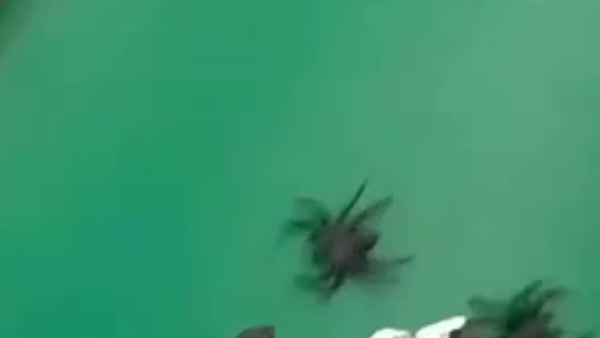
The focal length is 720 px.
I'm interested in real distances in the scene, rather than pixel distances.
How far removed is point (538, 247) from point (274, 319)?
3.05 inches

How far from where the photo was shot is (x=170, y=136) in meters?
0.201

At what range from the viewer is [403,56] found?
0.220 metres

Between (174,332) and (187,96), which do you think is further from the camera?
(187,96)

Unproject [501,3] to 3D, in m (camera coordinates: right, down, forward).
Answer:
(0.064, -0.052, 0.233)

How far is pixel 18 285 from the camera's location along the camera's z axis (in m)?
0.180

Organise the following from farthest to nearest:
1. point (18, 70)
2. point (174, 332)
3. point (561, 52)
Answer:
1. point (561, 52)
2. point (18, 70)
3. point (174, 332)

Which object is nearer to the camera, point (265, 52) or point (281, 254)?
point (281, 254)

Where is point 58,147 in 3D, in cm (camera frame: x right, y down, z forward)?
(-6.5, -0.5, 19.6)

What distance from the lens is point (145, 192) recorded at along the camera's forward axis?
19.4 cm

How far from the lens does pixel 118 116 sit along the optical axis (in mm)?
202

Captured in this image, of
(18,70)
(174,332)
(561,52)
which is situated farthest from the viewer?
(561,52)

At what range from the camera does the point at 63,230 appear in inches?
7.36

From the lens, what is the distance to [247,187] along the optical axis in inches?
7.78

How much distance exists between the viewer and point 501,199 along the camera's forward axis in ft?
0.675

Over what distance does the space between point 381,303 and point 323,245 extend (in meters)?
0.022

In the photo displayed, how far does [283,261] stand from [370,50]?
7.1 cm

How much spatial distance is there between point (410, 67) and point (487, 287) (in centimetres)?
7.0

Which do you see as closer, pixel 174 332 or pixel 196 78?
pixel 174 332

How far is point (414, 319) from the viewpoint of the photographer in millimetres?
189

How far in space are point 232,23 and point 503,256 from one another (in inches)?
4.08

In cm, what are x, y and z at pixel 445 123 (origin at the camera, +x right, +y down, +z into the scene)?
(4.3, -1.3, 21.3)

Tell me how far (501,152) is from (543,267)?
36 millimetres
